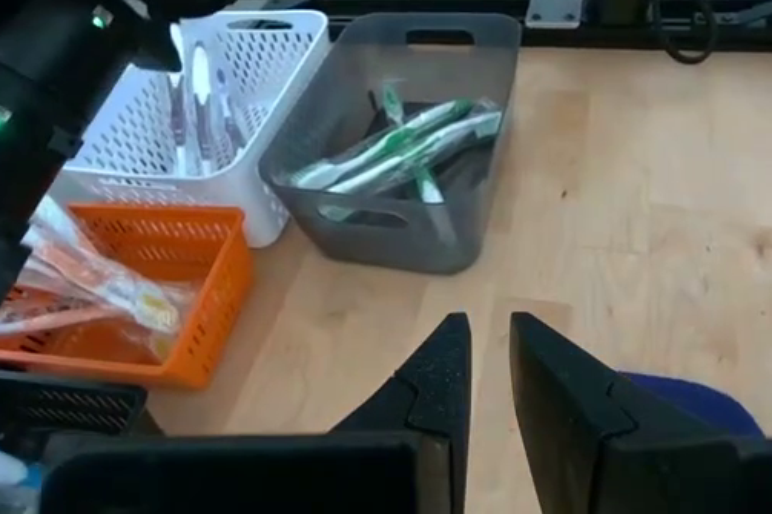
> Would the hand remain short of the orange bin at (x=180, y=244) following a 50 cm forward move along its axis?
No
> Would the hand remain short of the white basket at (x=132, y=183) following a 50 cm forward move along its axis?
No
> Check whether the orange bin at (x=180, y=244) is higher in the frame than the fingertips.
Yes
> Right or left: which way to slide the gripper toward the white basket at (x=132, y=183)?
Left
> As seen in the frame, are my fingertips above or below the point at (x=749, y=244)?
Below
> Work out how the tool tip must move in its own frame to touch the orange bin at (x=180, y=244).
Left 19.1 cm, down 6.3 cm and forward 22.6 cm
